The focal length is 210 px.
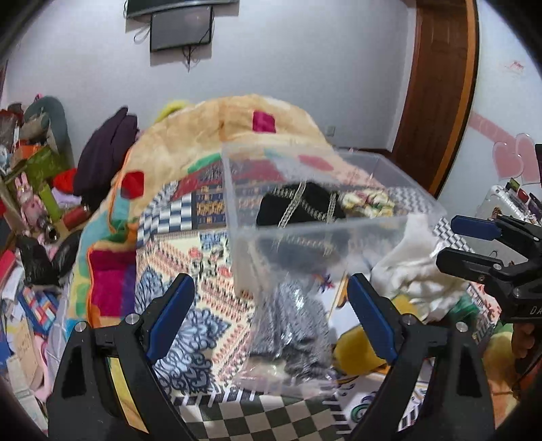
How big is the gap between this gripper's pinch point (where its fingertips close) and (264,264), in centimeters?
2.9

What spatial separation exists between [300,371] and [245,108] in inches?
28.77

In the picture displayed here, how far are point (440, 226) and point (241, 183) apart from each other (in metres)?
0.377

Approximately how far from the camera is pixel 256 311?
16.3 cm

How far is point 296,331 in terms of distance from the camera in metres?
0.125

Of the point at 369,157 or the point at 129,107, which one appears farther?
the point at 129,107

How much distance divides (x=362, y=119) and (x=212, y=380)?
2.178 meters

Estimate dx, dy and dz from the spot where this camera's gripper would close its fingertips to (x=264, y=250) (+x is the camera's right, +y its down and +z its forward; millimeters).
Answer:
(-5, -13, 16)

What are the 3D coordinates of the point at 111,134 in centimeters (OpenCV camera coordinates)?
(-58.5, -30.8, 54.7)

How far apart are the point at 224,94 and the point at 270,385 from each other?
1.549 metres

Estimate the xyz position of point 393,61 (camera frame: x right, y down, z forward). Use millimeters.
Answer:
(1220, -1572, 1353)

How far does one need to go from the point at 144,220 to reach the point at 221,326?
0.627 feet

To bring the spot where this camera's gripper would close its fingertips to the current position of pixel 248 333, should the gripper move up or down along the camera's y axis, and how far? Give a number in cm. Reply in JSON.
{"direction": "down", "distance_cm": 5.7}

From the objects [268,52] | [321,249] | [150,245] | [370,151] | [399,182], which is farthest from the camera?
[370,151]

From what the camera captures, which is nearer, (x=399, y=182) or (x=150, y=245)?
(x=150, y=245)

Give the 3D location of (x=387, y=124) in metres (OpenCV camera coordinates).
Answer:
(1.270, -1.040, 1.867)

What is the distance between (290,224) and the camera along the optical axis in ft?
0.671

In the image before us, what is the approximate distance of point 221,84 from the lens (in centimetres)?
119.6

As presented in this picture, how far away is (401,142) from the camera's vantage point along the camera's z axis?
73.26 inches

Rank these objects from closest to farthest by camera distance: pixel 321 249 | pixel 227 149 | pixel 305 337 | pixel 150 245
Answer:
pixel 305 337 → pixel 321 249 → pixel 150 245 → pixel 227 149

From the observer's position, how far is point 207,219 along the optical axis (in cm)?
25.2

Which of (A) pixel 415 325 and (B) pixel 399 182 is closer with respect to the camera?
(A) pixel 415 325

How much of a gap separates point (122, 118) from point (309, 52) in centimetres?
136.2

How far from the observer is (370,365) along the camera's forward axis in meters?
0.102

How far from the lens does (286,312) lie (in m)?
0.137

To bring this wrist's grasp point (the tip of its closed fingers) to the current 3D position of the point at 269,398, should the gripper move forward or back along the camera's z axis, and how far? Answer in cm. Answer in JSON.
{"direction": "back", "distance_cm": 2.2}

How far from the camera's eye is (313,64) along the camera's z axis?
50.05 inches
